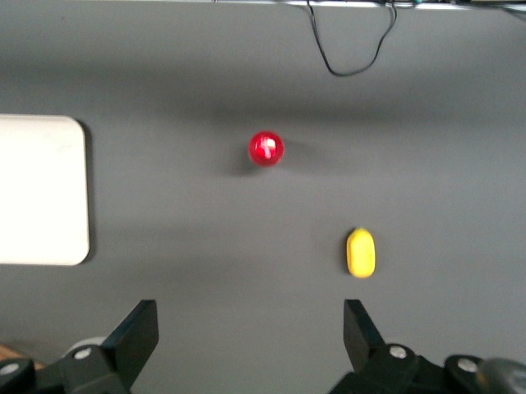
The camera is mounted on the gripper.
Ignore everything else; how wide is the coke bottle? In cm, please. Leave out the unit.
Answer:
4.9
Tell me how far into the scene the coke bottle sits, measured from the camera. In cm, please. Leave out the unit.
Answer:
40.6
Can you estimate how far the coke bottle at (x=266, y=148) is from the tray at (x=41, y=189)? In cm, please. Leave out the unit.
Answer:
43.7
